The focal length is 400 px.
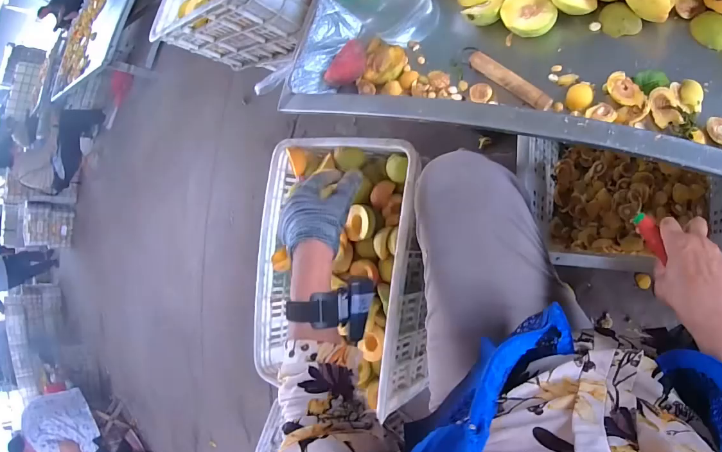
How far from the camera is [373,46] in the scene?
1.735 feet

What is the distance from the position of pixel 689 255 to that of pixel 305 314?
367 mm

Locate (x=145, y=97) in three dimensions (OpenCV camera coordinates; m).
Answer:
(-1.274, -0.720, 1.928)

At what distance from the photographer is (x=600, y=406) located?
22.2 centimetres

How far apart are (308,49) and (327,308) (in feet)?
1.222

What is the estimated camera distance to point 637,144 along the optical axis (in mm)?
296

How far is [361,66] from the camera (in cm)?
51.0

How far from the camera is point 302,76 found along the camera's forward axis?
21.49 inches

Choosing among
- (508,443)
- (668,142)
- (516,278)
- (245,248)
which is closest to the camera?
(508,443)

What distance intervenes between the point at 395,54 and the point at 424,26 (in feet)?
0.196

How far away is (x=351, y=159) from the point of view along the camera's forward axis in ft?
2.366

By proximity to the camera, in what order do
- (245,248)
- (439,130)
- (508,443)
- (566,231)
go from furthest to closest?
(245,248) > (439,130) > (566,231) > (508,443)

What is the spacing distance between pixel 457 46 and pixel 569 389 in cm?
42.8

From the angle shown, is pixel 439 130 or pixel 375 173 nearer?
pixel 375 173

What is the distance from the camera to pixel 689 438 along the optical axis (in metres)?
0.179

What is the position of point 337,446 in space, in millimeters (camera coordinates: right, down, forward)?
(-29, 179, 292)

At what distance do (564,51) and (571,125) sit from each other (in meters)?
0.133

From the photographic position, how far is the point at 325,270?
0.406 meters

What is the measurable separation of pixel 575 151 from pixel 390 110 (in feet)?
1.481

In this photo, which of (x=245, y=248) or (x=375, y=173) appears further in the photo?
(x=245, y=248)

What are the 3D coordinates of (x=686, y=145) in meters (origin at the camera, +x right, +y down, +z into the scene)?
(0.295, -0.084, 0.270)

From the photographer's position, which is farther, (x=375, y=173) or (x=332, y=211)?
(x=375, y=173)

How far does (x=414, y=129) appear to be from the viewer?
96.2 cm
